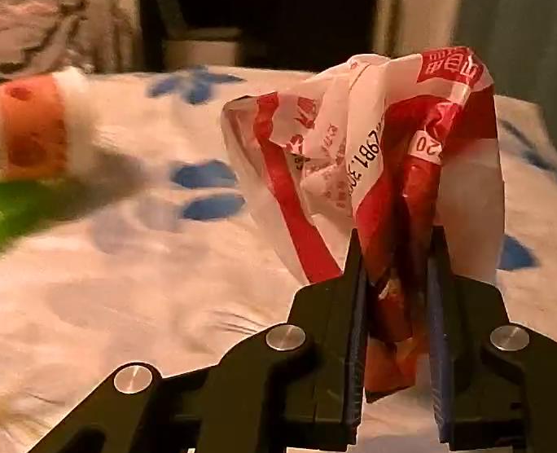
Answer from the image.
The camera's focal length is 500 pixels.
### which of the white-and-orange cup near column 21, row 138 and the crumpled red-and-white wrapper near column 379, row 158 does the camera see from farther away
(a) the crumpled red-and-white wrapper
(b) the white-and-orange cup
b

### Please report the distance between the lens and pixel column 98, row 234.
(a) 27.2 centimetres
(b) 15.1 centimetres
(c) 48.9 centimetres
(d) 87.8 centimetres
a

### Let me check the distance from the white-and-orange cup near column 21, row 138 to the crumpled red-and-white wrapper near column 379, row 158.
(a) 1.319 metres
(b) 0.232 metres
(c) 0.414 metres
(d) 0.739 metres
b

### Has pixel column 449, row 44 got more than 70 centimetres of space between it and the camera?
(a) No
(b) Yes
b

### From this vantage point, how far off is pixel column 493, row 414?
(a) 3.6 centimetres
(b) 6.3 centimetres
b

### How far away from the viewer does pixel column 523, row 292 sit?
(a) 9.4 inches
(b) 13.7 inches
a

